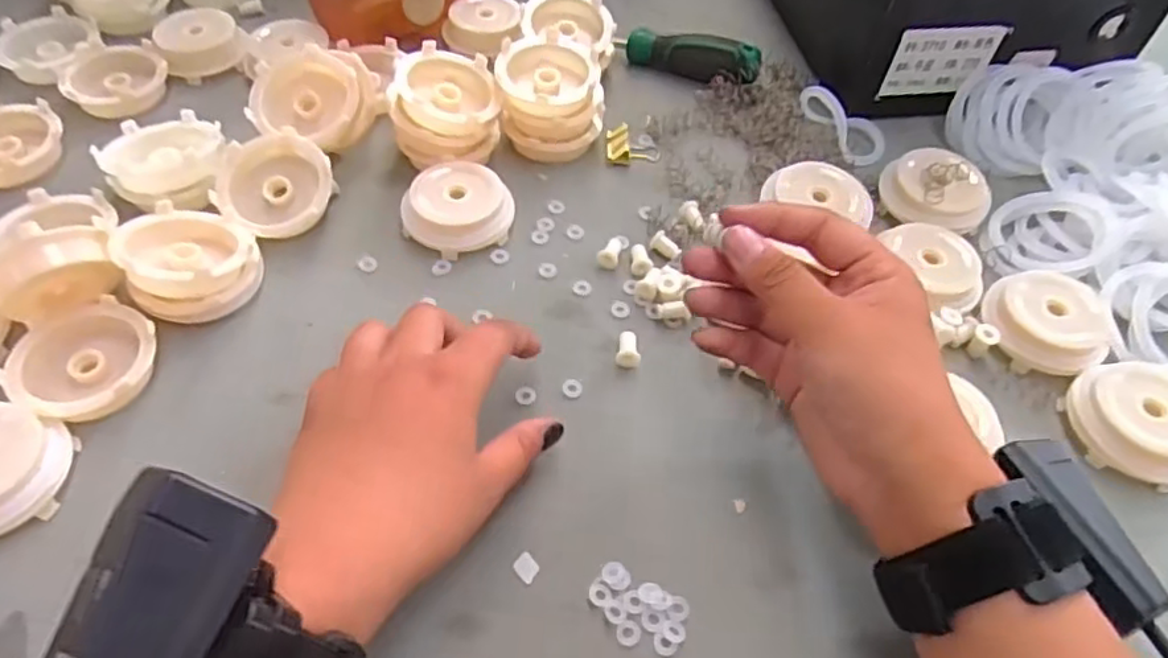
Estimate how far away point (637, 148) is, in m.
0.444
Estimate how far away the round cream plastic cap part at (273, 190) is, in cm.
39.6
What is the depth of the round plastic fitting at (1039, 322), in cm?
36.8
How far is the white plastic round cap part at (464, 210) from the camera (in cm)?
39.8
